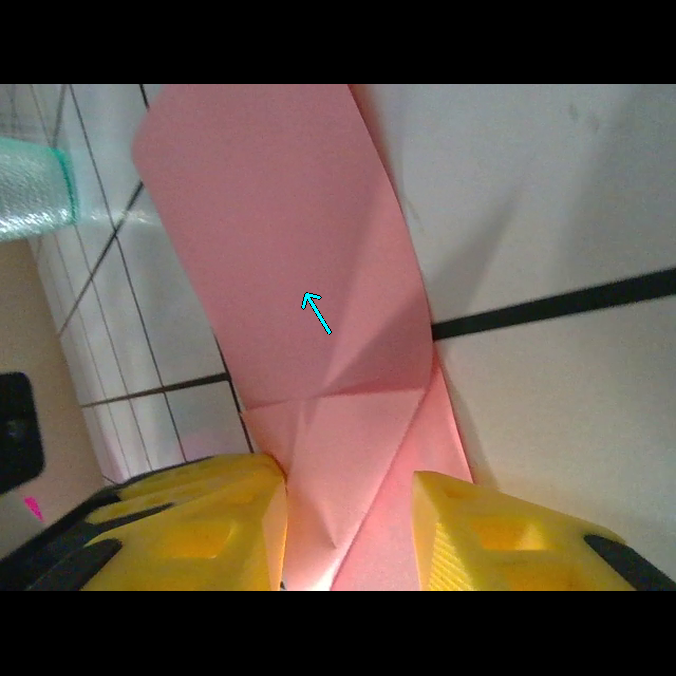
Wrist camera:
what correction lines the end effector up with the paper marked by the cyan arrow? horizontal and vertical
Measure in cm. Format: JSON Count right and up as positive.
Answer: {"right_cm": -1, "up_cm": 3}
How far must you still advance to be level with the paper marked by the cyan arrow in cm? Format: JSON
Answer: {"value_cm": 5}
